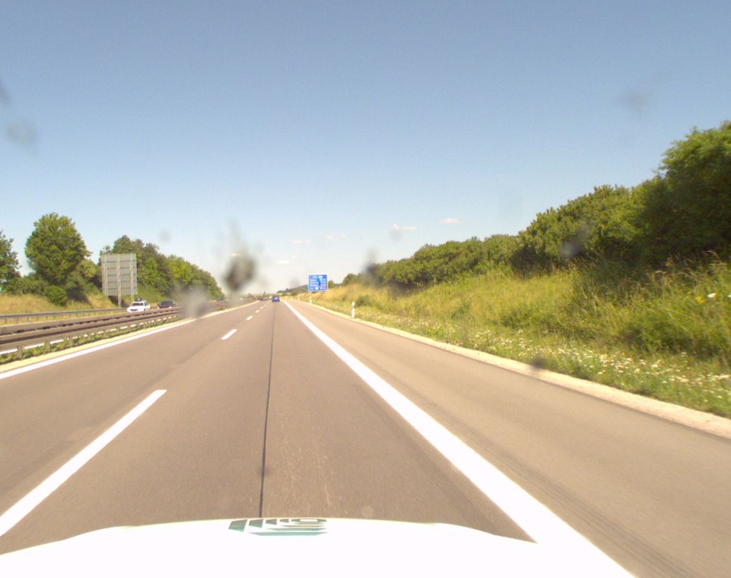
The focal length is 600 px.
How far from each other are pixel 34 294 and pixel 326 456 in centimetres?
7391

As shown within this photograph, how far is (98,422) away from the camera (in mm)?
6881

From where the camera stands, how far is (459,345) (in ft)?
63.3

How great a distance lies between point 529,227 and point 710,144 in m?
16.9

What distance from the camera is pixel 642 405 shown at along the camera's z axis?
8688 mm

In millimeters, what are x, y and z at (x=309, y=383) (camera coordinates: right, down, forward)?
(-1040, 1606, 10289)

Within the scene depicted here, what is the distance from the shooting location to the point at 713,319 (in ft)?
41.3

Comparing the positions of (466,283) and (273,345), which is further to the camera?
(466,283)

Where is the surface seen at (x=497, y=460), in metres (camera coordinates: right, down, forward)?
(1.13, 1.53, 5.67)

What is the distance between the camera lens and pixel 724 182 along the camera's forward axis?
50.0 feet

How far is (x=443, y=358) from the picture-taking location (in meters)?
14.4

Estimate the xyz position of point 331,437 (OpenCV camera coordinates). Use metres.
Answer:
(-0.41, 1.56, 6.39)

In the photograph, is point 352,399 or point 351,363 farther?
point 351,363

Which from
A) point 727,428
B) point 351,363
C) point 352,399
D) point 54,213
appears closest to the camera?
point 727,428

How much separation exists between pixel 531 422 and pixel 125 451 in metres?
4.57

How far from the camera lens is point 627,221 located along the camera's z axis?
18655 millimetres

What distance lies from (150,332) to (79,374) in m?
13.7

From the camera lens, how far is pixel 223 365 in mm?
12853

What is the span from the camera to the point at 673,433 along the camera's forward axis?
7035mm

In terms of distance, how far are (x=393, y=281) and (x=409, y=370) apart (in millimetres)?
38295

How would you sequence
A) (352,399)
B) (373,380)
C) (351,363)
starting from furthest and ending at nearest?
1. (351,363)
2. (373,380)
3. (352,399)

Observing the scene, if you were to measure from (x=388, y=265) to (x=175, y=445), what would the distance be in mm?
55282

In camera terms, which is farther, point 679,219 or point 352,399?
point 679,219
